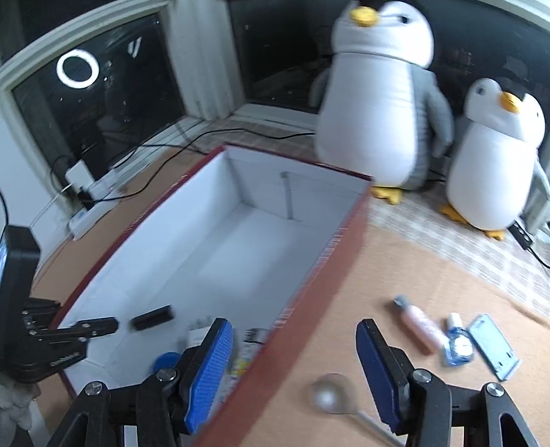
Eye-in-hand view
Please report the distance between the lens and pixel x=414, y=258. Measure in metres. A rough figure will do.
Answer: 0.28 metres
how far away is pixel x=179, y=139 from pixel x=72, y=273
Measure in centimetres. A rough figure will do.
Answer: 39 centimetres
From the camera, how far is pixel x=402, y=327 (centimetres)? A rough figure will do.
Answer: 23 centimetres
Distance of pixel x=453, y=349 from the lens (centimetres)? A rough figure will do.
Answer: 19 centimetres
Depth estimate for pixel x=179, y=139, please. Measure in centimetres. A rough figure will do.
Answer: 59 centimetres
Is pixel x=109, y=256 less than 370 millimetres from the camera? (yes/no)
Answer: yes
